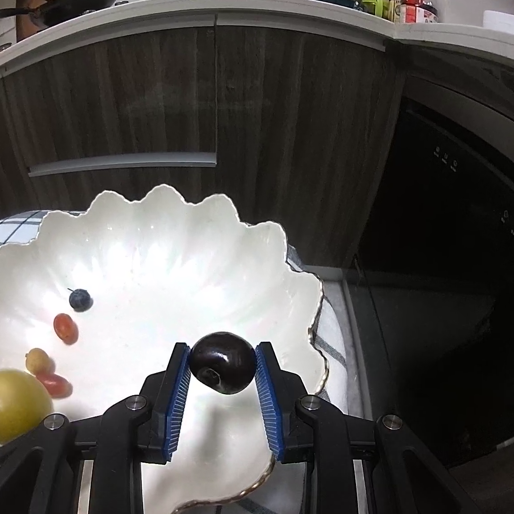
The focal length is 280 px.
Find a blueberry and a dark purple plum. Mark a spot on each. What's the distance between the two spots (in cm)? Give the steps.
Blueberry: at (80, 299), depth ≈ 22.9 cm
Dark purple plum: at (222, 366), depth ≈ 10.7 cm
Offset across the image ≈ 13.0 cm
Depth offset = 22.9 - 10.7 = 12.2 cm
Total distance = √(offset across the image² + depth offset²) = √(13.0² + 12.2²) = 17.8 cm
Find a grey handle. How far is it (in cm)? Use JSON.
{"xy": [124, 164], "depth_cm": 64.0}
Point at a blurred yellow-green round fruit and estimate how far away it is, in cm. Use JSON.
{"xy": [14, 404], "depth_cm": 10.7}
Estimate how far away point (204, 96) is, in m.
0.51
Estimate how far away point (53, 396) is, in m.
0.17
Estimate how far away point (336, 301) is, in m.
0.82
